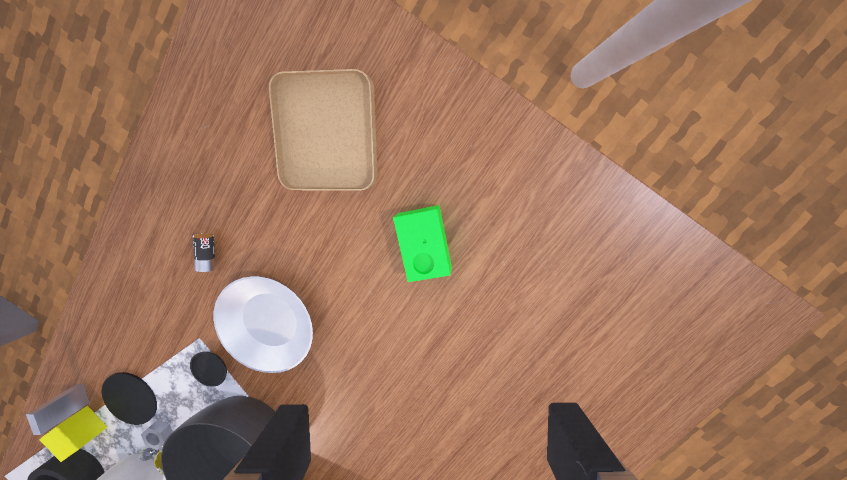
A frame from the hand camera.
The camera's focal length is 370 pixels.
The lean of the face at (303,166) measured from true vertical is 90 degrees.
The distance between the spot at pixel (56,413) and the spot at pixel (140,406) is 12 centimeters.
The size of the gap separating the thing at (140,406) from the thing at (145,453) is 5 centimeters.
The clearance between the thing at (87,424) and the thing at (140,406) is 3 centimeters.
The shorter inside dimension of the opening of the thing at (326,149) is 13 centimeters.
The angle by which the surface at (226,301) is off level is 35 degrees.
